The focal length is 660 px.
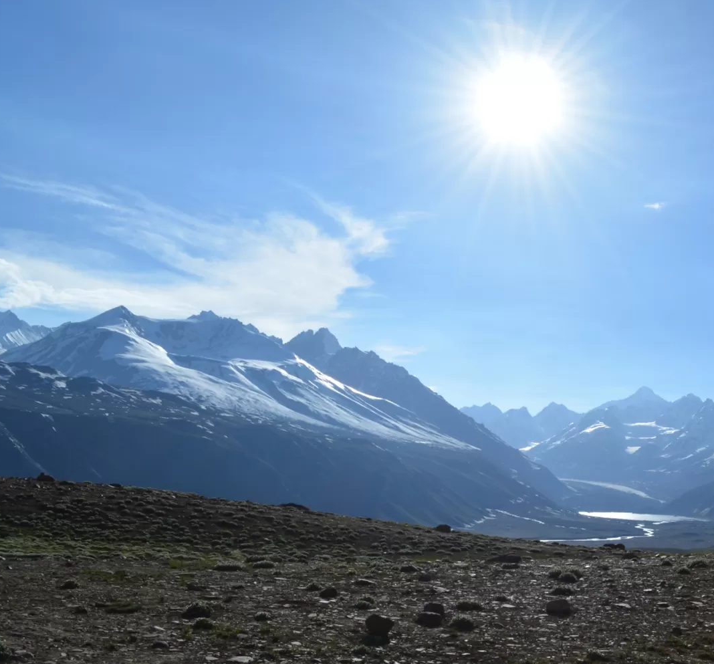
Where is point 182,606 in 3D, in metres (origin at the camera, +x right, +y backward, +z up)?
(-6.44, -25.29, -10.24)

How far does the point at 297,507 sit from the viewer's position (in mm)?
70240

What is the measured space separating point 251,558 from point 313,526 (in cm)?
1465

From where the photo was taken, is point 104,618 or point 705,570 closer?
point 104,618

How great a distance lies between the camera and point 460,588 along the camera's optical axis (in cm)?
3021

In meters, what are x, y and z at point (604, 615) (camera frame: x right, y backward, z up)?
(9.19, -24.20, -10.52)

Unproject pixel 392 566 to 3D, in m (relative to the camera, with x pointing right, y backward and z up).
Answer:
(2.15, -39.71, -14.01)

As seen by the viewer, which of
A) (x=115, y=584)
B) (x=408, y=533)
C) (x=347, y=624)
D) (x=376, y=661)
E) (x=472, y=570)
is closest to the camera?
(x=376, y=661)

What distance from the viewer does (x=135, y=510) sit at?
176 ft

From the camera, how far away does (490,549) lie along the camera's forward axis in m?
54.8

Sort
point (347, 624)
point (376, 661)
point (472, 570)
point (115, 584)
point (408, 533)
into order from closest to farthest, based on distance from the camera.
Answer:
point (376, 661) → point (347, 624) → point (115, 584) → point (472, 570) → point (408, 533)

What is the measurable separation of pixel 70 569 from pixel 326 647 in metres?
19.8

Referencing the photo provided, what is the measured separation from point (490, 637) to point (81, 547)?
3021 cm

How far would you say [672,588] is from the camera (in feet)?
95.5

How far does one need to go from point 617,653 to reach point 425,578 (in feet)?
50.0

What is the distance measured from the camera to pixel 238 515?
186ft

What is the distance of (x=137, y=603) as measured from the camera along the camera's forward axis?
25.3 metres

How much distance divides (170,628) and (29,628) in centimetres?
408

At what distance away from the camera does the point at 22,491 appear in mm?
54942

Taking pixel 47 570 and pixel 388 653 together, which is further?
pixel 47 570

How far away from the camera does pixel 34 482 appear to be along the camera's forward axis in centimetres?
6001

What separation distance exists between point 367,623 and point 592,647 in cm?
706

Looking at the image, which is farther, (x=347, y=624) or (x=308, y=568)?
(x=308, y=568)
